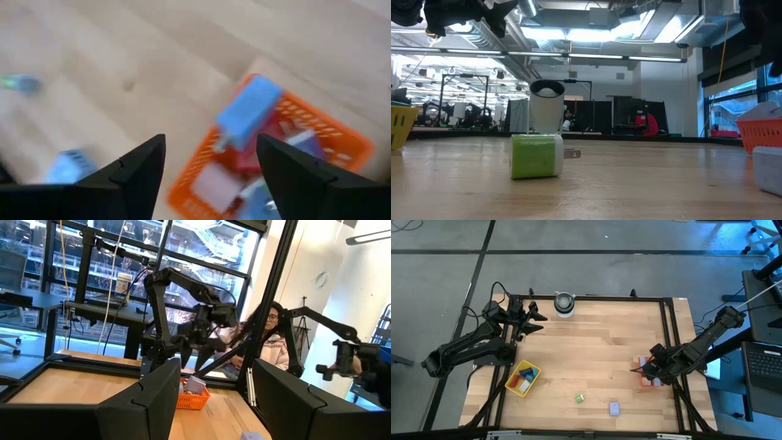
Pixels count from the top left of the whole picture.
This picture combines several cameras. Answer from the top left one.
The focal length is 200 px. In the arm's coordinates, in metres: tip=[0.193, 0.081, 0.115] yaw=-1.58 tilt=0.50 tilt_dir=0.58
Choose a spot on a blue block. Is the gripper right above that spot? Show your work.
Blue block: pixel (248, 110)
Where the gripper would land: (227, 135)
Error right in the picture ≈ 0.017 m
Error up in the picture ≈ 0.020 m
Picture right, in the arm's axes = (cos(yaw), sin(yaw)) = (cos(-1.58), sin(-1.58)) = (-0.009, -1.000)
Picture up, in the arm's axes = (-sin(yaw), cos(yaw)) = (1.000, -0.009)
Move = error right × picture right + error up × picture up = 0.017 × (-0.009, -1.000) + 0.020 × (1.000, -0.009) = (0.020, -0.017) m
Target = tip + move = (0.193, 0.081) + (0.020, -0.017) = (0.213, 0.064) m
Distance to move = √(0.020² + (-0.017)²) = 0.026 m
Lined up (within 0.02 m)? 0.026 ≥ 0.02, so no
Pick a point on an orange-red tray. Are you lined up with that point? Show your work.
Orange-red tray: pixel (330, 132)
Where the gripper would land: (227, 135)
Error right in the picture ≈ 0.087 m
Error up in the picture ≈ 0.002 m
Picture right, in the arm's axes = (cos(yaw), sin(yaw)) = (cos(-1.58), sin(-1.58)) = (-0.009, -1.000)
Picture up, in the arm's axes = (-sin(yaw), cos(yaw)) = (1.000, -0.009)
Move = error right × picture right + error up × picture up = 0.087 × (-0.009, -1.000) + 0.002 × (1.000, -0.009) = (0.001, -0.087) m
Target = tip + move = (0.193, 0.081) + (0.001, -0.087) = (0.194, -0.006) m
Distance to move = √(0.001² + (-0.087)²) = 0.087 m
Lined up (within 0.02 m)? 0.087 ≥ 0.02, so no
